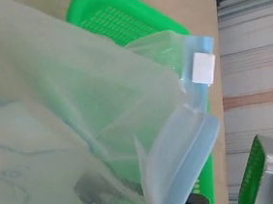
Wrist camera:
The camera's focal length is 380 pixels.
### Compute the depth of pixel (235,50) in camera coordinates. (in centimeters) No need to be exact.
Maybe 90 cm.

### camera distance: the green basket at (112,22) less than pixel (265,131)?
Yes

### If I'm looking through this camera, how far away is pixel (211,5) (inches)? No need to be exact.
Approximately 34 in.

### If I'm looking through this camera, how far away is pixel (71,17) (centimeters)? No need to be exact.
36 cm, roughly.

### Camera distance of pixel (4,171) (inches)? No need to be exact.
Somewhere near 12 in.

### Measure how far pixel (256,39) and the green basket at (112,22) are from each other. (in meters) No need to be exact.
Roughly 0.52 m in a straight line.

